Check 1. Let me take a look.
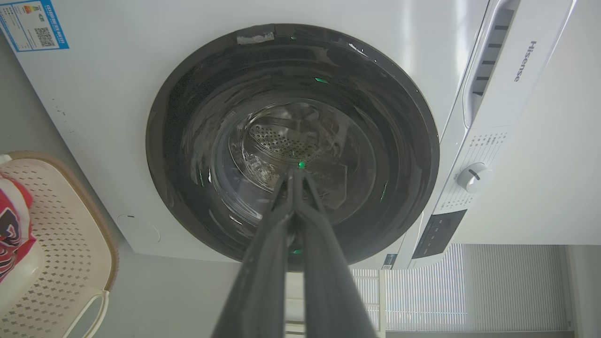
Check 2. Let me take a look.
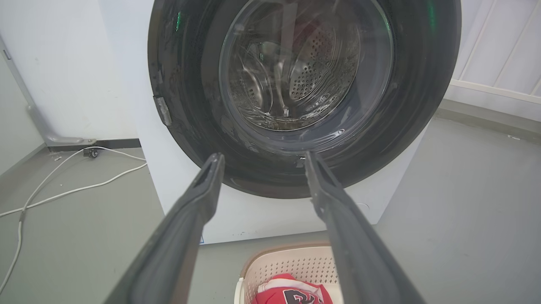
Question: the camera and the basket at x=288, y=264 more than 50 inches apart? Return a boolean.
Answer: False

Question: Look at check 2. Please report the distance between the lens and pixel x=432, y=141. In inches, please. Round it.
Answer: 46 inches

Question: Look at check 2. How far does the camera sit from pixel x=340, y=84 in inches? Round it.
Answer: 17 inches

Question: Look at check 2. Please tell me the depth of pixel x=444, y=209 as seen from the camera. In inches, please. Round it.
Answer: 30 inches

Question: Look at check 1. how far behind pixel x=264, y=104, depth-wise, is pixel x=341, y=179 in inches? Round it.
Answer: 4 inches

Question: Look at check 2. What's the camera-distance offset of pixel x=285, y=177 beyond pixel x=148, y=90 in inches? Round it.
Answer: 5 inches

